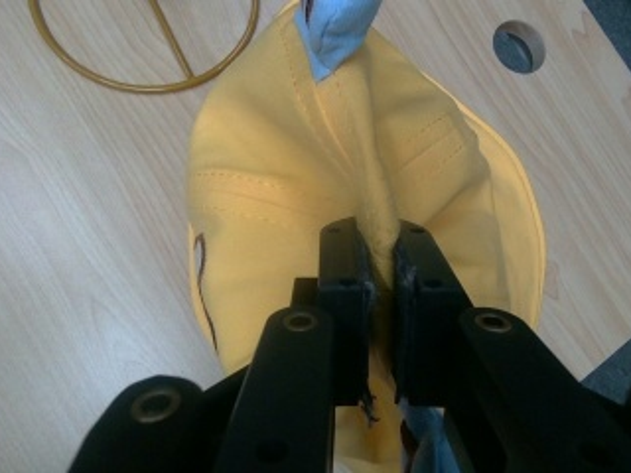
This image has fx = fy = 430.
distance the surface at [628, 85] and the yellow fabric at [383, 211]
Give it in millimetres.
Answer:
397 millimetres
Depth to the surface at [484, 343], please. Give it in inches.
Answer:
2.6 inches
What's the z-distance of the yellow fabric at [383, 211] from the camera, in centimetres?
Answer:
10.2 centimetres
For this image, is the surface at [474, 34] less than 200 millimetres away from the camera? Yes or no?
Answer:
no
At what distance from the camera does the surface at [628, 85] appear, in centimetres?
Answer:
37.1 centimetres
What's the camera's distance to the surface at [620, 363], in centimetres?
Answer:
96.9 centimetres
